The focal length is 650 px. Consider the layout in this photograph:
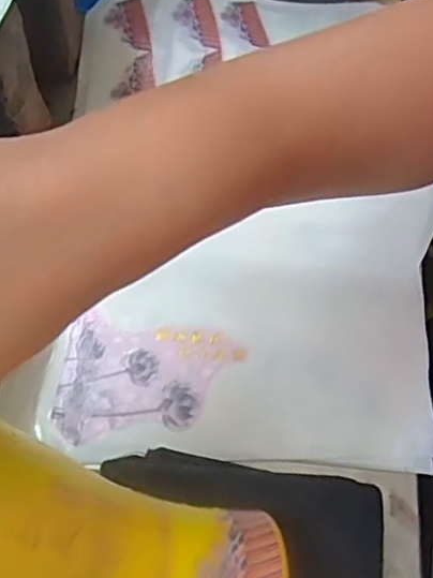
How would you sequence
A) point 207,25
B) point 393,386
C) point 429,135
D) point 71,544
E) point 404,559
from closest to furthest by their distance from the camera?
point 71,544
point 429,135
point 404,559
point 393,386
point 207,25

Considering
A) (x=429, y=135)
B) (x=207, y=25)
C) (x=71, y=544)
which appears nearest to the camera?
(x=71, y=544)

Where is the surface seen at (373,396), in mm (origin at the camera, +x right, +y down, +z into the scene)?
(96, 64, 400)

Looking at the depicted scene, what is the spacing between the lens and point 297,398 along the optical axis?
15.89 inches

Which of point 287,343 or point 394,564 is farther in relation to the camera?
point 287,343

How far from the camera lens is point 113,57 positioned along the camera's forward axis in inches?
20.98

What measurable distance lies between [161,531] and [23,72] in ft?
1.018

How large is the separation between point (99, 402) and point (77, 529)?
0.170 meters

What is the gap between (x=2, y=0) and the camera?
1.235 feet

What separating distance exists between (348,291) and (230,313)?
79 mm

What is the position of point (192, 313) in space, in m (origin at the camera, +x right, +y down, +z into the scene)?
(-0.014, 0.015, 0.416)

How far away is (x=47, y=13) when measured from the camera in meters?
0.457

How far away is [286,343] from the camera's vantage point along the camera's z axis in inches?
16.35

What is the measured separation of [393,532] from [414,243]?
0.178 m

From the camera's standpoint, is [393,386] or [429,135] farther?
[393,386]

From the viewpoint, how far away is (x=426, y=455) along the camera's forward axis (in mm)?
383

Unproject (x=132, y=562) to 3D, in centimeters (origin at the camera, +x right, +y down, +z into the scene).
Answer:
(-2.8, 9.3, 23.7)

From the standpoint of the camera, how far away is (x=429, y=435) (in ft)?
1.271

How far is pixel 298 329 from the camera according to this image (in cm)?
41.9

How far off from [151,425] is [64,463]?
5.40 inches

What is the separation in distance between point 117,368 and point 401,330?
0.178m

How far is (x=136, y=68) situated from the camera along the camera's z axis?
527 mm
